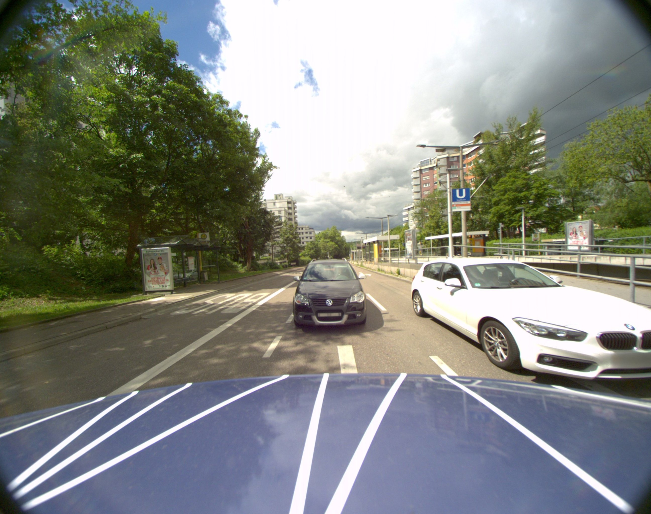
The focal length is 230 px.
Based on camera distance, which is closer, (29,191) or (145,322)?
(29,191)

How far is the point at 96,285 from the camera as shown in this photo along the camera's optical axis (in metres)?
11.9

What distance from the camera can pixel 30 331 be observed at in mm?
5723

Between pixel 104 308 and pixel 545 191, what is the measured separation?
182ft

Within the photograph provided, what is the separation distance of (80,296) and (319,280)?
12.6 metres

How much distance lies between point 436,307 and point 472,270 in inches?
37.8

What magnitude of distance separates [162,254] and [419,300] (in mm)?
11091

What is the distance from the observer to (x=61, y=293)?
1067 centimetres

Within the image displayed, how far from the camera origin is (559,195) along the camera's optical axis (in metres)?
37.5

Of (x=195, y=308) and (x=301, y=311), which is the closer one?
(x=301, y=311)

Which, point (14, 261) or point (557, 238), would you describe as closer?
point (14, 261)

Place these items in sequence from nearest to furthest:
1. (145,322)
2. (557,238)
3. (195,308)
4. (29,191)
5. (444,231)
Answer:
(29,191) → (145,322) → (195,308) → (557,238) → (444,231)

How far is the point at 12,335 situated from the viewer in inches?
212

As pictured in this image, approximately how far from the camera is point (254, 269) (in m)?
29.5

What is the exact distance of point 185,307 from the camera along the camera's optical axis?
28.4 ft

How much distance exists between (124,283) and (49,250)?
464 inches

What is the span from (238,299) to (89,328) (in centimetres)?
483

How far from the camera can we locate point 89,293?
37.3 feet

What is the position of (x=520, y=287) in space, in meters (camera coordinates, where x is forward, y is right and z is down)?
(4.11, 3.48, 0.50)

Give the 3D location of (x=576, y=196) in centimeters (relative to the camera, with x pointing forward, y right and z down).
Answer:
(4248, 4639, -1161)

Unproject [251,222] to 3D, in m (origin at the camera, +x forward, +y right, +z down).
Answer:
(31.21, -10.34, -5.08)

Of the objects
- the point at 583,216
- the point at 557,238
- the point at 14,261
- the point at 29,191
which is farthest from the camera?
the point at 583,216

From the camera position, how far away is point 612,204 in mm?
29261
